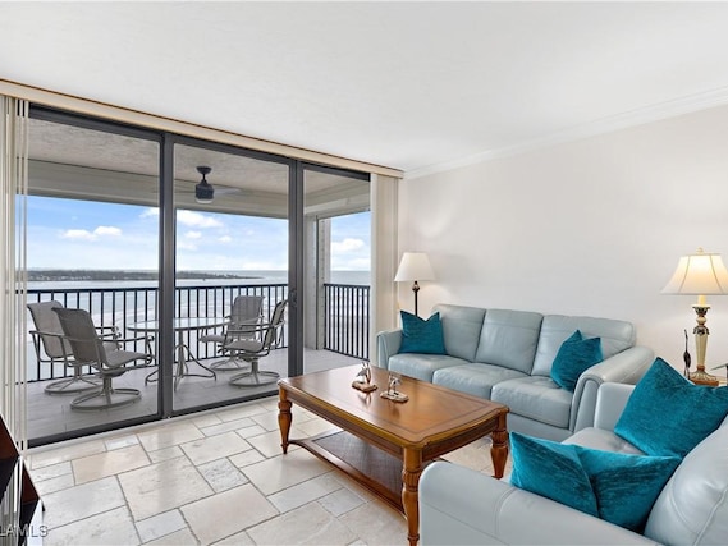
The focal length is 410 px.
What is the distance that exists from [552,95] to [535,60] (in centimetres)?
57

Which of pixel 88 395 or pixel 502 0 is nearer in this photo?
pixel 502 0

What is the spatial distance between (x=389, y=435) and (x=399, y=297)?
126 inches

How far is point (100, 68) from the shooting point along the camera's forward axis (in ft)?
8.10

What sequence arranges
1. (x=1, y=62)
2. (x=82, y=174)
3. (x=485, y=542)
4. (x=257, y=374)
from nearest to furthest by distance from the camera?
(x=485, y=542)
(x=1, y=62)
(x=82, y=174)
(x=257, y=374)

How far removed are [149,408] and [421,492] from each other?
3.01 meters

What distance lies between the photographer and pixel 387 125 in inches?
136

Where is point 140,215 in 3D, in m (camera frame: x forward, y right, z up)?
(3.46, -1.86, 0.48)

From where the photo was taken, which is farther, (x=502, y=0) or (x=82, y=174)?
(x=82, y=174)

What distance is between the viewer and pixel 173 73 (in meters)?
2.53

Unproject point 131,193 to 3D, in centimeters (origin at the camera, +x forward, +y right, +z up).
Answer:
(349, -195, 66)

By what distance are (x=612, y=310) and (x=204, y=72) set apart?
135 inches

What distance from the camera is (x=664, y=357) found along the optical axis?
120 inches

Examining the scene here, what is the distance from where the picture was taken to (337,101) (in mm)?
2954

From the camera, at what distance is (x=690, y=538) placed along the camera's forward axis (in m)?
0.89

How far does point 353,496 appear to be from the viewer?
234cm

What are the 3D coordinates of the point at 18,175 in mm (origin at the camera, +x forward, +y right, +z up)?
(2773, -2290, 644)

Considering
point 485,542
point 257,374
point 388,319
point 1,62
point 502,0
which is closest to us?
point 485,542

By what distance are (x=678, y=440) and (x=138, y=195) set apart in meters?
3.87

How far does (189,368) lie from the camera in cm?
415

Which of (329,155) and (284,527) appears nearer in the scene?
(284,527)

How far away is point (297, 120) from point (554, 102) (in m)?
1.94

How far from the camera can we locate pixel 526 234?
12.7 ft
